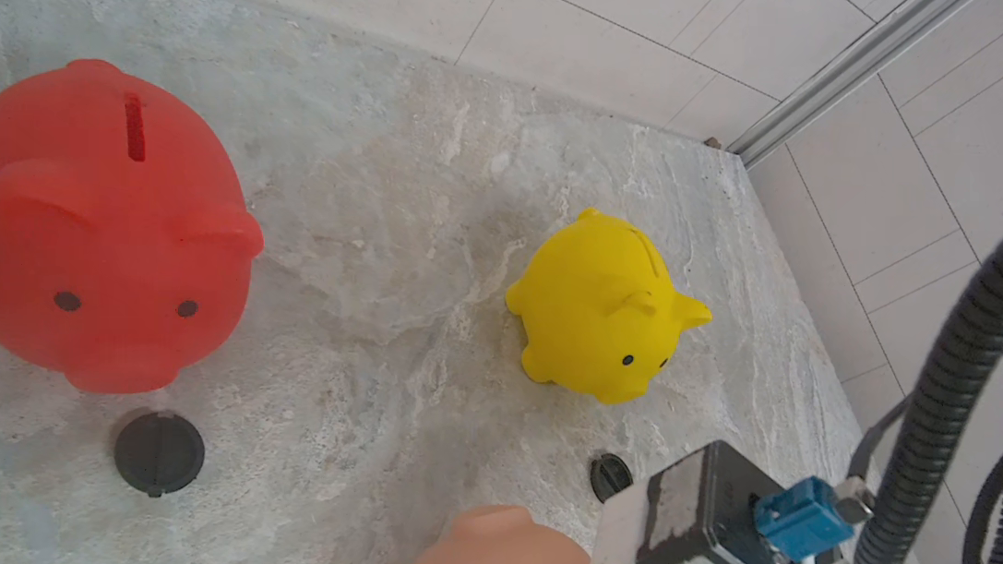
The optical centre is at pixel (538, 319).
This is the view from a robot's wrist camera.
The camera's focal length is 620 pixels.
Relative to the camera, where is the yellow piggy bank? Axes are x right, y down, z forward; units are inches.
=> (1.9, -1.3, 15.0)
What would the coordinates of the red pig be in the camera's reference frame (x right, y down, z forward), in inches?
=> (-5.5, -1.5, 8.4)
